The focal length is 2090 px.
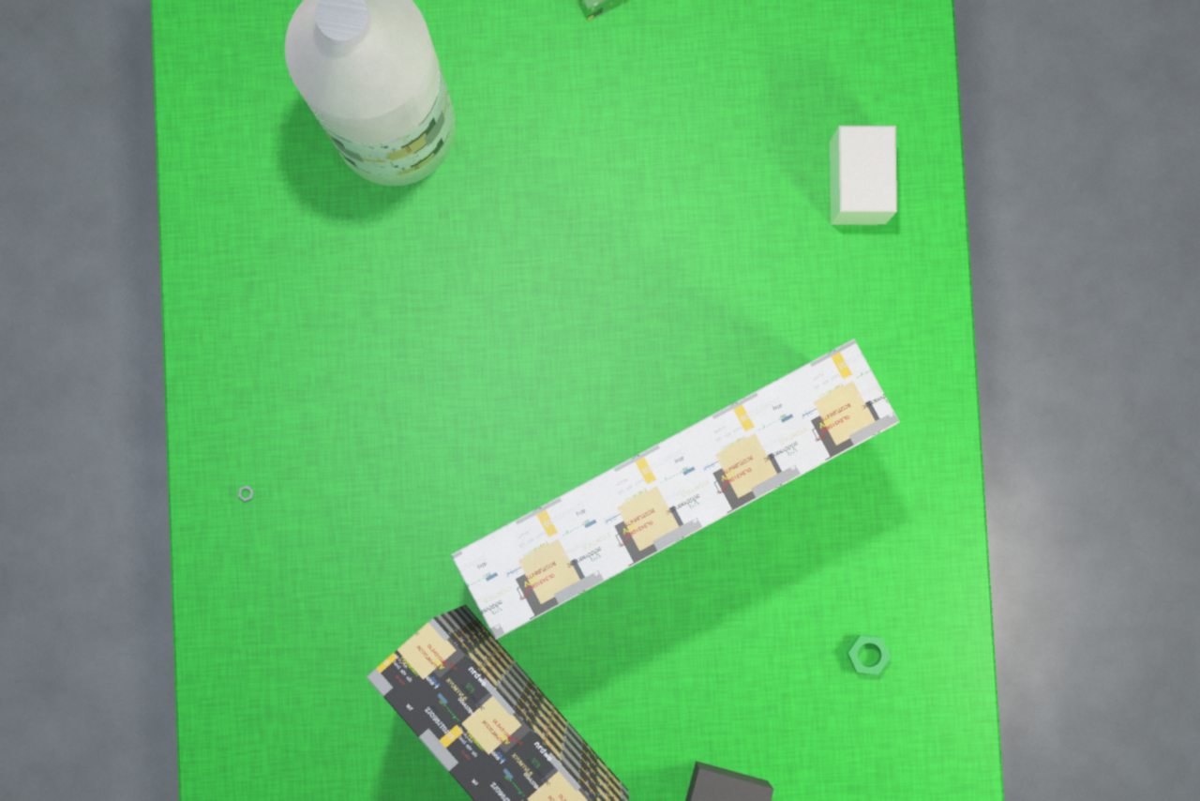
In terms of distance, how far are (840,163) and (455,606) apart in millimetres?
409

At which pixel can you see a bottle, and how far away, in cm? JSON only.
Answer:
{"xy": [373, 85], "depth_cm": 123.9}

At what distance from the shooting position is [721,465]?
4.199 feet

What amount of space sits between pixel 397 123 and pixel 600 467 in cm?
31.0

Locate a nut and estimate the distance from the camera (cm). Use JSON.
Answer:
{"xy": [879, 661], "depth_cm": 145.6}

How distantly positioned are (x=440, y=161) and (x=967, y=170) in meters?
1.03

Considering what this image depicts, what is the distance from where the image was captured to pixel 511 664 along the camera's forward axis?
1414 millimetres

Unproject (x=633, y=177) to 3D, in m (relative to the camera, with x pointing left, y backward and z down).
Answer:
(-0.024, -1.494, -0.159)

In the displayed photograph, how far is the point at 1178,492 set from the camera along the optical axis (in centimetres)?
233.3

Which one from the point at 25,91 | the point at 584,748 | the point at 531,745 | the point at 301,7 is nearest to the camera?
the point at 531,745

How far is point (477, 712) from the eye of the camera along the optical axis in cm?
117.6

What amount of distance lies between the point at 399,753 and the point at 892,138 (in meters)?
0.55

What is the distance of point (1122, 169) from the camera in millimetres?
2359

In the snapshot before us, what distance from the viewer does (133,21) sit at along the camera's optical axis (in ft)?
7.78

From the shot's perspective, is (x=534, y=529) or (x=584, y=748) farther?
(x=584, y=748)

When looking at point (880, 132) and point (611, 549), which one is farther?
point (880, 132)

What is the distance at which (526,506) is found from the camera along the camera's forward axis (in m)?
1.48

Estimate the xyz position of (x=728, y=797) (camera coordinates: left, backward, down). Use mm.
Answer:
(-87, -1411, 268)

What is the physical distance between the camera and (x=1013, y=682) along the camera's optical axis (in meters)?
2.32
